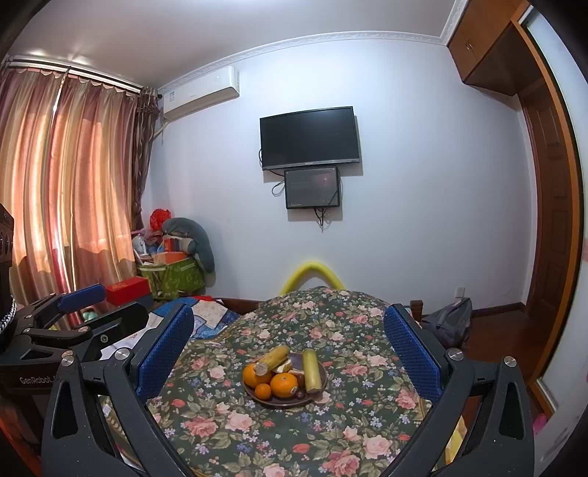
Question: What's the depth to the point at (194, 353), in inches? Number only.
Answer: 22.6

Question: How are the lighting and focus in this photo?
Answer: The room is brightly lit and mostly in focus, with light glowing through the curtains on the left.

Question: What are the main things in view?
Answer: A round plate of orange fruit and other items on a floral-covered surface, two wall-mounted screens, an air conditioner, curtains, a pile of bags, a wooden door and a gripper.

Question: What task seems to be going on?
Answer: Possibly reaching toward a plate of fruit

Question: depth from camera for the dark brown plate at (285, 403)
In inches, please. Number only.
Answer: 15.2

